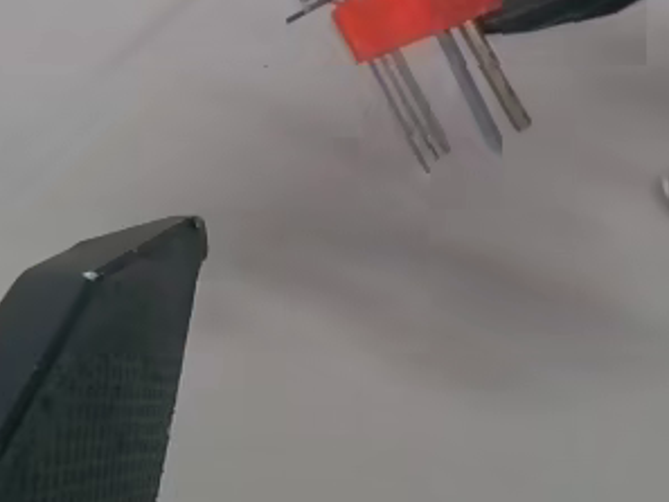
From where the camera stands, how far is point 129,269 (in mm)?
82

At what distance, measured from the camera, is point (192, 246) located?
0.10m

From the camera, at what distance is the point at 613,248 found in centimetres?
28.5

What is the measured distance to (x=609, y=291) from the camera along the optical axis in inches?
10.83

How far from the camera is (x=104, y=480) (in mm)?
77

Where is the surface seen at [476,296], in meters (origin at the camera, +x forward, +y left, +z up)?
(0.274, -0.044, -0.014)

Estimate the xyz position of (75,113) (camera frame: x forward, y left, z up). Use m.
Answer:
(0.333, 0.094, 0.051)

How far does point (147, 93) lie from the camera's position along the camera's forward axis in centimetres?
33.9

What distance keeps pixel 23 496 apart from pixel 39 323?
14 millimetres

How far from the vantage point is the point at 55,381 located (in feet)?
0.23

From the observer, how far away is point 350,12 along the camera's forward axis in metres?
0.25

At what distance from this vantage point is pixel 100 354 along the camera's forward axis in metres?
0.08

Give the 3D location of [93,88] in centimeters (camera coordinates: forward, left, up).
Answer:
(34.2, 9.0, 6.1)
